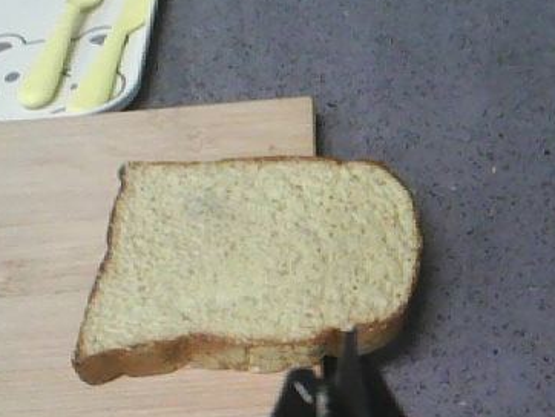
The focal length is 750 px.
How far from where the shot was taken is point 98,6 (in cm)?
54.4

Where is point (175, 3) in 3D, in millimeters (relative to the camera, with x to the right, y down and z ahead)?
(-72, -145, 545)

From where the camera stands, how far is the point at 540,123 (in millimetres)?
414

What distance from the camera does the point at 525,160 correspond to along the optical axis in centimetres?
39.6

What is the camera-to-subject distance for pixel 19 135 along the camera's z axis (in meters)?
0.433

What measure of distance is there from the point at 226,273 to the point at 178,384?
0.050 meters

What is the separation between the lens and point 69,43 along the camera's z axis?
19.97 inches

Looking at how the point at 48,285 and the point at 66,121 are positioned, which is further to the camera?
the point at 66,121

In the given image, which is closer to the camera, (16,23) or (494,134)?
(494,134)

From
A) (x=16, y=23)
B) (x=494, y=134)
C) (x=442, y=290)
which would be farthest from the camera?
(x=16, y=23)

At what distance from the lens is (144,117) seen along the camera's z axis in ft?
1.414

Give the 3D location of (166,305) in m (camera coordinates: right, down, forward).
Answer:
(-0.046, 0.041, 0.318)

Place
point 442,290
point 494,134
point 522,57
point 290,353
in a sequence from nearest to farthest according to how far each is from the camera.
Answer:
point 290,353
point 442,290
point 494,134
point 522,57

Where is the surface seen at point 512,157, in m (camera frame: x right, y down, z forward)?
(0.126, -0.028, 0.398)

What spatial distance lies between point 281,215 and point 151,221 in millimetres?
61

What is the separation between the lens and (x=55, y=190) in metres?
0.399

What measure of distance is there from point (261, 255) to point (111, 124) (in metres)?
0.149

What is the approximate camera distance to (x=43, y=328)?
0.340m

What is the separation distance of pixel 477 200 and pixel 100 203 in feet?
0.630

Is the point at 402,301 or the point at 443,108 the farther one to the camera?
the point at 443,108

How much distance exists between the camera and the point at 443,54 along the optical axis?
0.468 meters

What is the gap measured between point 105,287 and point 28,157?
125mm

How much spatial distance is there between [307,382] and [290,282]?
20.7cm
